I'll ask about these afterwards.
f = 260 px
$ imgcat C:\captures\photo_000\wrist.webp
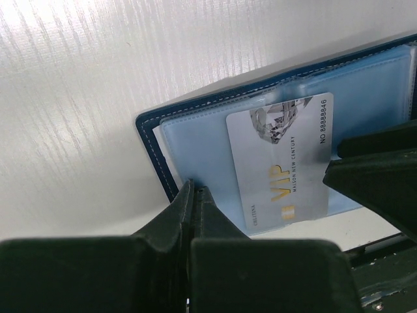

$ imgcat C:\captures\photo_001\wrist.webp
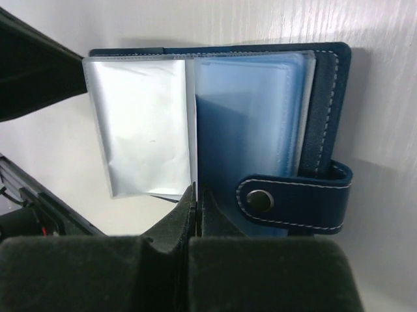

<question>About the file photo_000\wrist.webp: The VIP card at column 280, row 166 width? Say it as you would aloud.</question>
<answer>Five centimetres.</answer>
